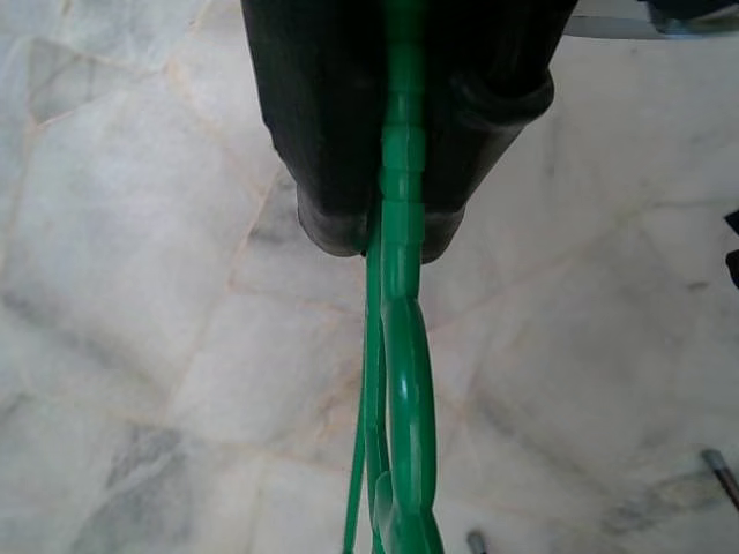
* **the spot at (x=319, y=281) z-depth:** 63.3 centimetres.
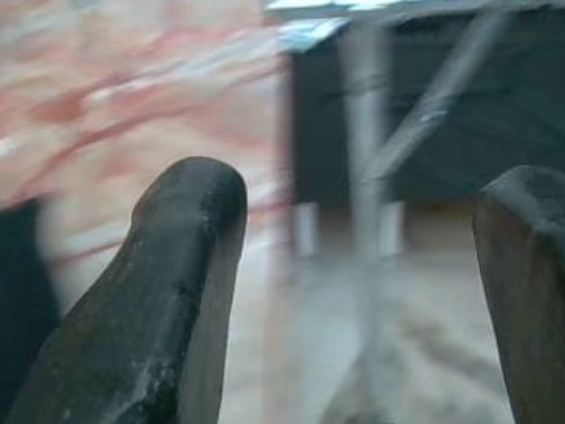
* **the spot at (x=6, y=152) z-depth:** 34.9 centimetres.
